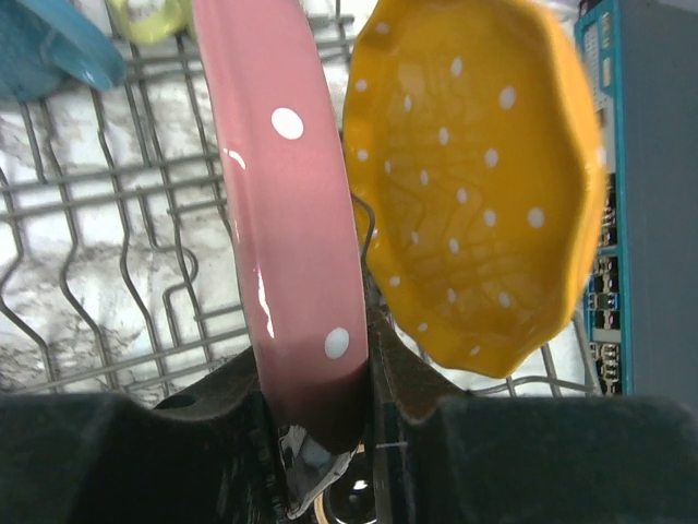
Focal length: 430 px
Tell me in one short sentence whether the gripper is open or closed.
The gripper is closed on the pink dish.

Not the pixel distance, the real one: how far is the pink white-dotted plate seen at (286, 209) from pixel (623, 133)? Answer in a sentence.
I'd say 348 millimeters.

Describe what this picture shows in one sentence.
A gripper holds a pink dish with white dots above a wire rack, with a yellow-orange scalloped dish beside it, and blue and light green items at the top left.

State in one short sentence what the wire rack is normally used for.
It is normally used to hold washed dishes while they dry.

Can you see whether the pink white-dotted plate seen at (286, 209) or the orange white-dotted scalloped plate seen at (474, 186) is farther from the camera? Answer in a sentence.
I think the orange white-dotted scalloped plate.

